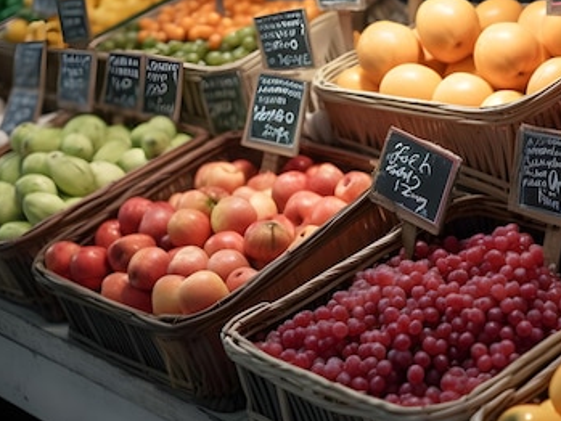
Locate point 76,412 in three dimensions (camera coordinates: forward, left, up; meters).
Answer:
(2.09, 0.38, -0.37)

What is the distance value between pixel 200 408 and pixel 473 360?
52cm

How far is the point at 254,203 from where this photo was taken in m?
2.14

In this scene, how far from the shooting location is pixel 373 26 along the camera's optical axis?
2188mm

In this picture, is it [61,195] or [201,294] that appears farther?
[61,195]

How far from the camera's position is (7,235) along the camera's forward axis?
2.37m

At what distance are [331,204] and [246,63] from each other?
571 millimetres

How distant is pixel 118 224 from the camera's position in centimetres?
225

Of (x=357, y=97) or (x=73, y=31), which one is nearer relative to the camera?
(x=357, y=97)

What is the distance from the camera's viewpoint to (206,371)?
181 cm

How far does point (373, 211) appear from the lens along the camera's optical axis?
199cm

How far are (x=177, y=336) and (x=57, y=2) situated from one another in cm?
158

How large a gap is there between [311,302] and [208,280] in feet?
0.66

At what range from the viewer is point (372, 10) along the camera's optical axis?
278 centimetres

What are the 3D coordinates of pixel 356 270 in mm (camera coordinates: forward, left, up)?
(1796, -123, -98)

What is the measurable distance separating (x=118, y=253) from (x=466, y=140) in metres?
0.69

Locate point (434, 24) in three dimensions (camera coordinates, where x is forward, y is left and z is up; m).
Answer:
(2.10, -0.29, 0.36)

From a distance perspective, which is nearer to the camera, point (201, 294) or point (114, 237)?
point (201, 294)

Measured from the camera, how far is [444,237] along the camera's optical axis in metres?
1.89

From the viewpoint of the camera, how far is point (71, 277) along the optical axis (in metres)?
2.13

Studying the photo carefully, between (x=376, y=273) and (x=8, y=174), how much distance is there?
1.21 m

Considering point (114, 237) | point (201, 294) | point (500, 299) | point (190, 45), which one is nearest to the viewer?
point (500, 299)

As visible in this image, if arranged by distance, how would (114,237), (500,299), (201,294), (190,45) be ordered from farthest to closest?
(190,45) > (114,237) > (201,294) > (500,299)
